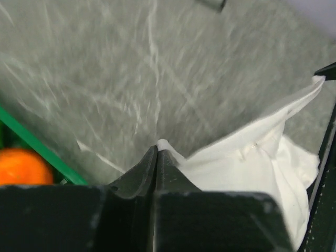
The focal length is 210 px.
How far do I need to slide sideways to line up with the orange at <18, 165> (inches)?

left by 7.2in

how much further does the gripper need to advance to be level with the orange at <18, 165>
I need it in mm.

42mm

